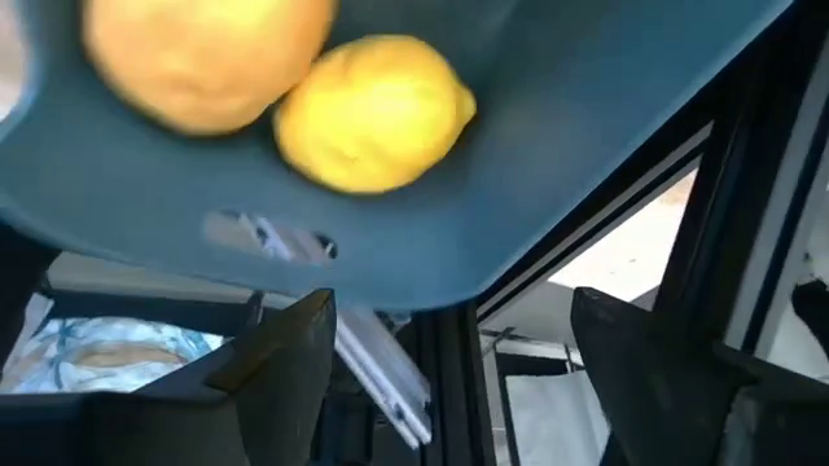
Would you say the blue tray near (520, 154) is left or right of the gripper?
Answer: Pretty sure it's right.
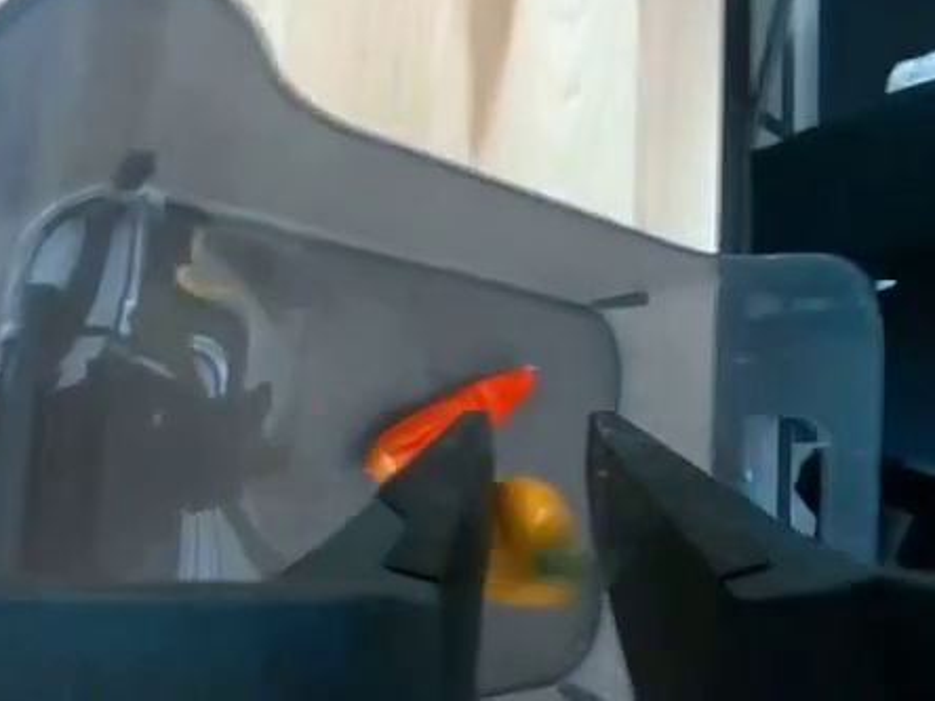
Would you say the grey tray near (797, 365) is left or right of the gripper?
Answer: Pretty sure it's right.
